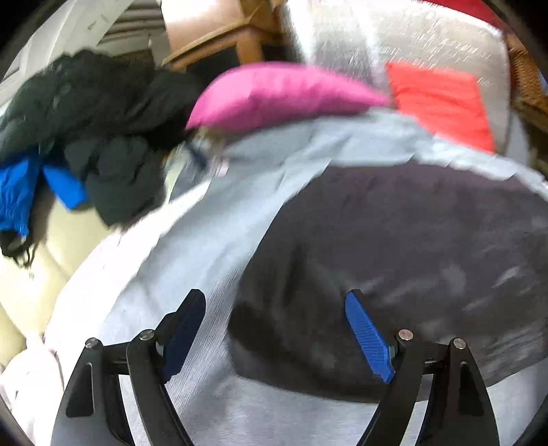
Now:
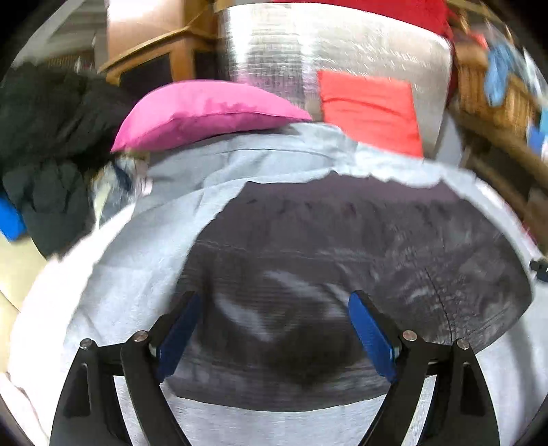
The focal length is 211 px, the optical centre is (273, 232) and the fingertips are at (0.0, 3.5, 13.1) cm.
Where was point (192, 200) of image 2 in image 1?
[274, 178]
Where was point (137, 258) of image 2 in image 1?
[211, 231]
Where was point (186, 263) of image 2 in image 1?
[265, 235]
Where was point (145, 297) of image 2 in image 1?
[214, 268]
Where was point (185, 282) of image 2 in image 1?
[260, 254]
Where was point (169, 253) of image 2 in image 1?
[247, 225]
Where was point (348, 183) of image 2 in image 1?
[428, 170]
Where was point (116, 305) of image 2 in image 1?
[180, 276]
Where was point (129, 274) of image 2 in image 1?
[199, 246]
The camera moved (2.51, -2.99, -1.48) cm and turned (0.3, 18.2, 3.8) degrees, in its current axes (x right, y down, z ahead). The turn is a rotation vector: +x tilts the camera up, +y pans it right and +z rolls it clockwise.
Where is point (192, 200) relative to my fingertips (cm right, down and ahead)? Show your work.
Same point in image 1: (274, 178)
Lens distortion: small
With the camera's turn undone = (274, 178) rotated by (-0.3, -18.2, -3.8) degrees = (201, 179)
Disparity in y = 179 - 200 = -21 px
Pixels from centre = 179 - 232 = -53 px
Depth = (focal length * move down - pixels from centre * move ahead) / disparity = (211 * (-2.99) - (-53) * (-1.48)) / (-21) = (-630.89 - 78.44) / (-21) = -709.33 / (-21) = 33.8 cm
Right of the camera ≈ -13.6 cm
Down from the camera ≈ -5.5 cm
Offset = (right, down, depth) - fingertips = (-13.6, -5.5, 33.8) - (0.0, 3.5, 13.1) = (-13.6, -9.0, 20.7) cm
Is that point where the fingertips would close? no
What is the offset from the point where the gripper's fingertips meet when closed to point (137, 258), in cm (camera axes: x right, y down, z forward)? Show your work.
Same point in image 1: (211, 231)
Lens distortion: too large to triangulate
Depth ≈ 24.8 cm
Right of the camera ≈ -18.8 cm
Down from the camera ≈ 3.6 cm
Offset = (right, down, depth) - fingertips = (-18.8, 3.6, 24.8) - (0.0, 3.5, 13.1) = (-18.8, 0.1, 11.7) cm
Is that point where the fingertips would close? no
